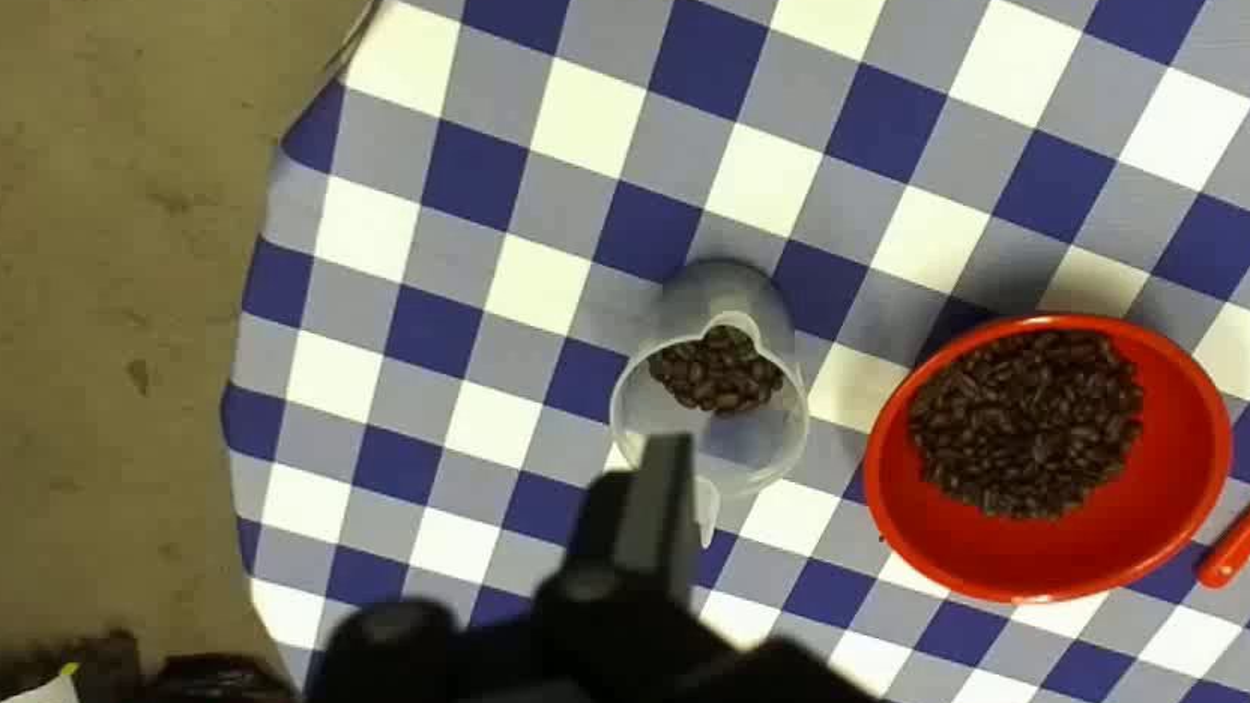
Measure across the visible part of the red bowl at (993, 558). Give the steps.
Actual size ≈ 16.7 cm
Edge pixels: (864, 458), (1229, 458)
Apparent size = 1229 - 864 = 365 px
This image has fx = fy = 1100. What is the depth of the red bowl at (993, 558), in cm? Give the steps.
Depth = focal length × actual size / apparent size = 1100 × 16.7 / 365 = 50.3 cm
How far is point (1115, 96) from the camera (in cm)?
46.7
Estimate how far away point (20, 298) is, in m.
1.388
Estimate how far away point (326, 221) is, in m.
0.508
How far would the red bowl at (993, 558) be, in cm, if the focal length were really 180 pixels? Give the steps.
Depth = focal length × actual size / apparent size = 180 × 16.7 / 365 = 8.2 cm
